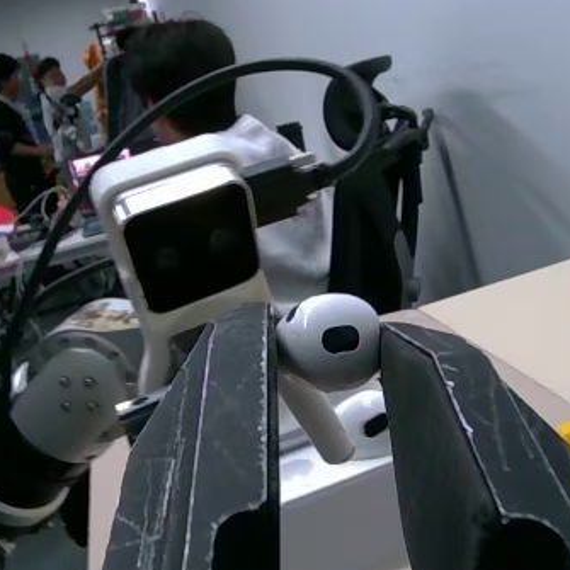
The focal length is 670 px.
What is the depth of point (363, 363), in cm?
10.1
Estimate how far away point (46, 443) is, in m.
0.313
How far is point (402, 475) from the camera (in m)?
0.090
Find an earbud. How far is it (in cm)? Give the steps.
Pixel: (329, 337)
Edge pixels: (327, 295), (327, 390)
Size in pixels = 390 - 295 = 95 px
Physical size ≈ 1.5 cm
Distance = focal length × physical size / size in pixels = 670 × 1.5 / 95 = 10.6 cm
